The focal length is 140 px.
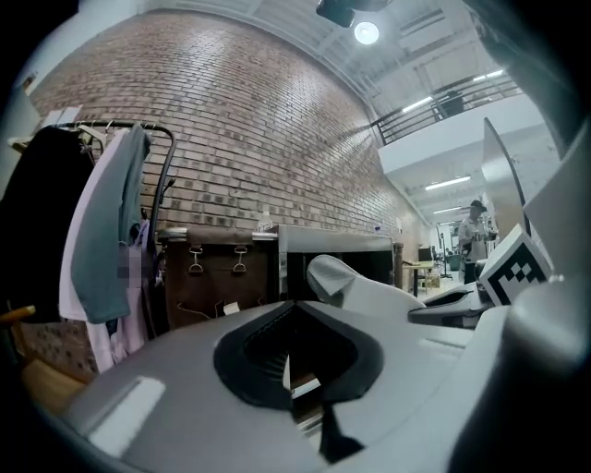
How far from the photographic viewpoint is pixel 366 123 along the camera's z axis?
246.2 cm

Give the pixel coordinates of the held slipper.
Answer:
(347, 278)

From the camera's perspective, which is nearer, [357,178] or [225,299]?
[225,299]

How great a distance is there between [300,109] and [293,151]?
681mm

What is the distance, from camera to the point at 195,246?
10.44 inches

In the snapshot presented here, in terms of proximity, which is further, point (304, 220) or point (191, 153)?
point (304, 220)

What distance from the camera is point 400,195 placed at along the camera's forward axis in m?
3.043

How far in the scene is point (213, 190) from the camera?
687 mm

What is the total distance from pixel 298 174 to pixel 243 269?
0.939 meters

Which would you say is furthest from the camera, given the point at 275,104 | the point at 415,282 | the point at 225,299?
the point at 415,282

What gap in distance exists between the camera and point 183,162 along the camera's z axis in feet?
1.940

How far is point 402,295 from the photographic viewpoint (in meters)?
0.179

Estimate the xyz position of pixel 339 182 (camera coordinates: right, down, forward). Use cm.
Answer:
(45.5, -54.8, 138.5)

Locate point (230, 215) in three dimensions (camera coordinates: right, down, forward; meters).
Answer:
(-0.365, -0.104, 0.730)

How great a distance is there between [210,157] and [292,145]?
678 mm

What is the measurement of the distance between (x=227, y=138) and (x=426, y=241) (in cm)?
659.9

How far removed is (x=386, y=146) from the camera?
2352 mm

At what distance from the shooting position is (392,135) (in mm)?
2469
